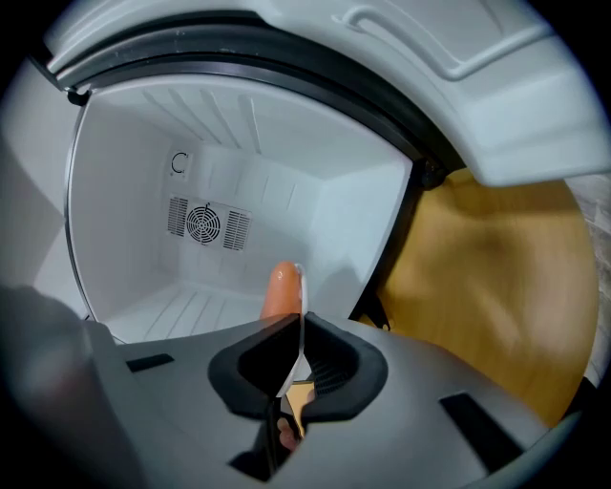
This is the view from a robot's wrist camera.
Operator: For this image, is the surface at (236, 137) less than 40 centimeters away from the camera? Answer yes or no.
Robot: yes
